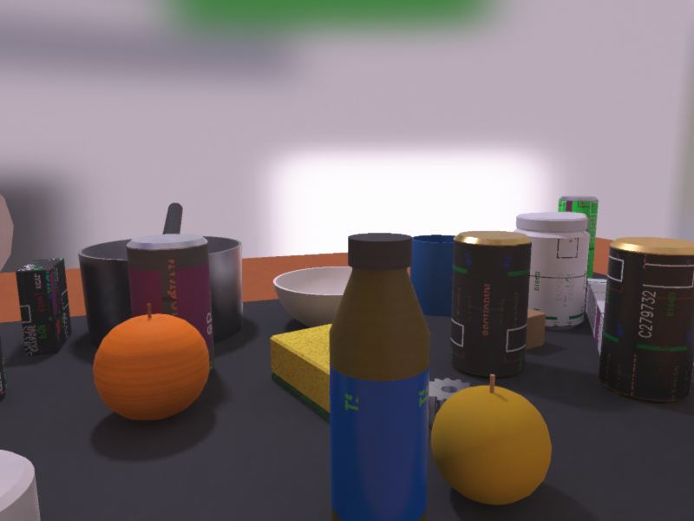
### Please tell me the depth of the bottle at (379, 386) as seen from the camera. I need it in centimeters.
23.6 cm

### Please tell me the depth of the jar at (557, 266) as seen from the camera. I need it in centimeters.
57.3 cm

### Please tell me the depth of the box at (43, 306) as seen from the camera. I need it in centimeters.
51.8 cm

